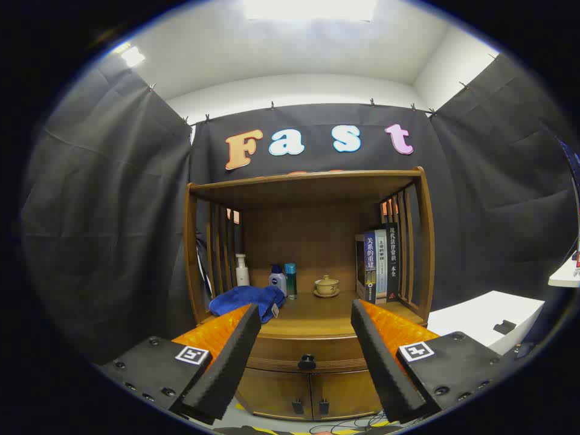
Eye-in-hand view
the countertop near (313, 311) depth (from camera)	52 centimeters
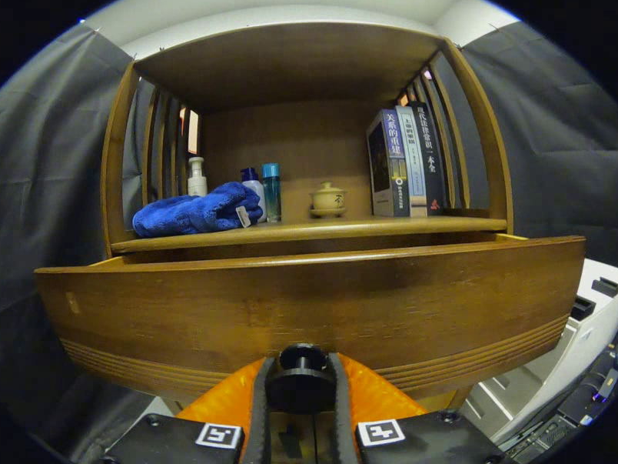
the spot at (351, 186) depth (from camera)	64 centimeters
